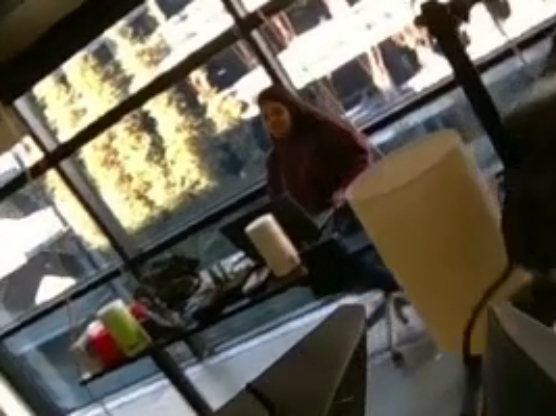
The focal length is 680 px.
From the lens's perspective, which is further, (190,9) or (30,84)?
(30,84)

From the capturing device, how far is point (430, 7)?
1.336 metres

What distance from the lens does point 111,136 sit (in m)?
4.261

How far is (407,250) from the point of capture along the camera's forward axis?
78.0 cm

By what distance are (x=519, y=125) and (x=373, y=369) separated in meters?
2.762

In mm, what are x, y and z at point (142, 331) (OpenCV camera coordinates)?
(-522, 489, 2728)

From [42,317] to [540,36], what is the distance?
3.797 m

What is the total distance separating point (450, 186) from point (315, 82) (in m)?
3.035

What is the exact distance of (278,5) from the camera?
11.863 ft

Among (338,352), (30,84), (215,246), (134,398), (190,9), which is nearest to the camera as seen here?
(338,352)

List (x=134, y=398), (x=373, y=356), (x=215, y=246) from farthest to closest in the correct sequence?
(x=134, y=398) → (x=373, y=356) → (x=215, y=246)

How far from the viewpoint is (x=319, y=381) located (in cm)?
7.6

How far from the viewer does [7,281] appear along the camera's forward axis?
497.0 cm

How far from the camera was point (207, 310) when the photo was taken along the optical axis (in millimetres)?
2623

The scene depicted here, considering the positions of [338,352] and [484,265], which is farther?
[484,265]

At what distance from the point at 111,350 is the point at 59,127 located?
1.997 metres

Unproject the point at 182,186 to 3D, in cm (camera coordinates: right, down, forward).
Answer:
(-57.2, -13.2, 424.7)

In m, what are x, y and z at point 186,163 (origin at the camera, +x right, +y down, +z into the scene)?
(-0.537, -0.268, 4.172)

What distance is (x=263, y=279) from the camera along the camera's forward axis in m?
2.523

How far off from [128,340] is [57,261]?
2.235 metres

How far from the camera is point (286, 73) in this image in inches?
147.44

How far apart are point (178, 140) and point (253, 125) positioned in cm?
49.1

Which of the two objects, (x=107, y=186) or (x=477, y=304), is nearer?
(x=477, y=304)
